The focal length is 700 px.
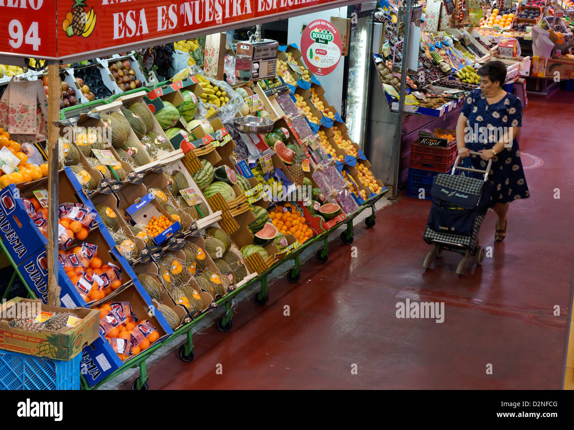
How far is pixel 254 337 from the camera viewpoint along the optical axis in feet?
18.6

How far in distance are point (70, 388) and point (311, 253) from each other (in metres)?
3.88

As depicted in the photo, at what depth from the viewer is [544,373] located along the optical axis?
533 cm

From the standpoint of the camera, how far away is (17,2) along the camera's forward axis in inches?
133

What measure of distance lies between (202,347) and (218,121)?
6.88ft

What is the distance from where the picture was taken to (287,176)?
6781 millimetres

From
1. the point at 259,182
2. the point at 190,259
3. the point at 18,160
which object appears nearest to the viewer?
the point at 18,160

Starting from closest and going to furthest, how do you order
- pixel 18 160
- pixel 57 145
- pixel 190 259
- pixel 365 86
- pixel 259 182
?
pixel 57 145
pixel 18 160
pixel 190 259
pixel 259 182
pixel 365 86

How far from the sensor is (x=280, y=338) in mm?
5676

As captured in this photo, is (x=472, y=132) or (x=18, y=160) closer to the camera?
(x=18, y=160)

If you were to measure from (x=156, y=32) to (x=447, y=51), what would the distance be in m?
8.45

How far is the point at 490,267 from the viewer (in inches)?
286

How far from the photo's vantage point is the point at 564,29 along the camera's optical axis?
52.9ft

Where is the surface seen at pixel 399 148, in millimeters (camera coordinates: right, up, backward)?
(1458, 869, -9046)

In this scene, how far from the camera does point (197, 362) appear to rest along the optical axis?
5.25m

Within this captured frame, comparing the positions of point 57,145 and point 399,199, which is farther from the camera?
point 399,199

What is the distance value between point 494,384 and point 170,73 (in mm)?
4283

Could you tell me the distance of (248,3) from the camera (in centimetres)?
493

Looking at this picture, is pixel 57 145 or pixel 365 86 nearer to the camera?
pixel 57 145

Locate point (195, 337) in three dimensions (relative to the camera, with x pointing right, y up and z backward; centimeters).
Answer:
(-74, -99, -562)

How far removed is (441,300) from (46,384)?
3.83 meters

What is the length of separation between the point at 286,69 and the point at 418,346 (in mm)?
3738

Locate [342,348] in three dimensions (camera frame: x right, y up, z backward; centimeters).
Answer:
(45, -107, -556)
